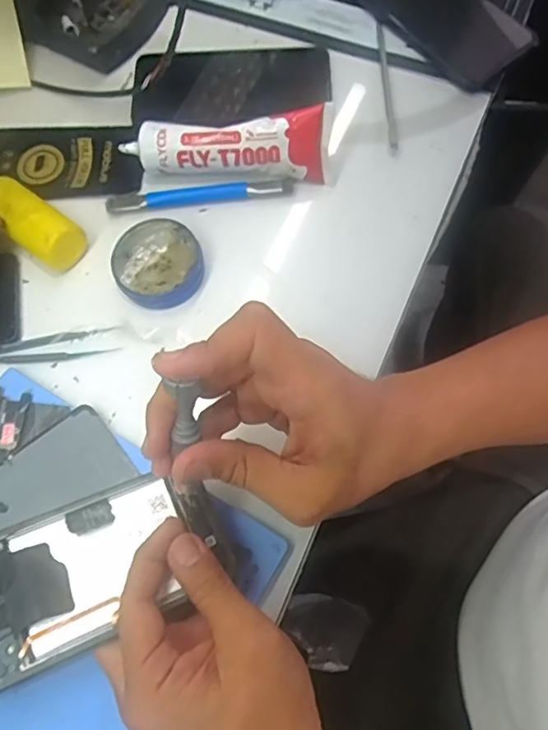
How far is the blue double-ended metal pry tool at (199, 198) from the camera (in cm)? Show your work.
Edges: (106, 205), (293, 185)
Real size across the line of sight ≈ 14.3 cm
Size in the image = √((293 - 106)² + (205 - 185)²) = 188 px
Focal length ≈ 570 px
Depth = focal length · real size / size in the image = 570 · 14.3 / 188 = 43.4 cm
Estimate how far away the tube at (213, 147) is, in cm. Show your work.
Edges: (120, 144), (327, 159)
Real size across the line of sight ≈ 15.4 cm
Size in the image = √((327 - 120)² + (159 - 144)²) = 208 px
Depth = focal length · real size / size in the image = 570 · 15.4 / 208 = 42.2 cm
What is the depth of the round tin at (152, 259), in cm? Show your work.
Edges: (110, 265), (204, 265)
Real size across the line of sight ≈ 6.8 cm
Size in the image = 204 - 110 = 94 px
Depth = focal length · real size / size in the image = 570 · 6.8 / 94 = 41.2 cm
